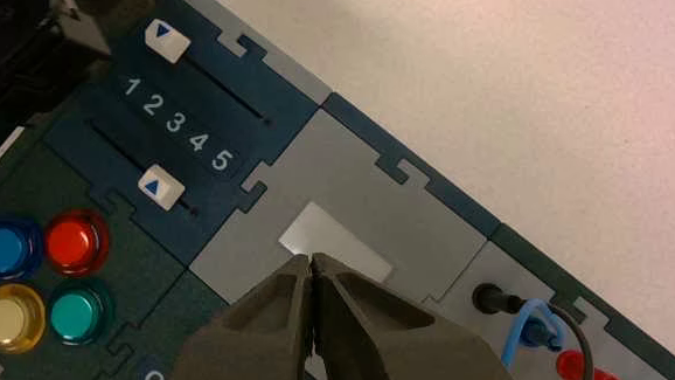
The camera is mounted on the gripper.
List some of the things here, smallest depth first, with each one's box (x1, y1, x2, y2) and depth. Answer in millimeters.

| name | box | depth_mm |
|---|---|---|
| blue cable plug | [520, 317, 563, 353] | 212 |
| black cable plug | [472, 283, 526, 315] | 217 |
| green push button | [50, 289, 103, 344] | 228 |
| red push button | [46, 210, 110, 276] | 231 |

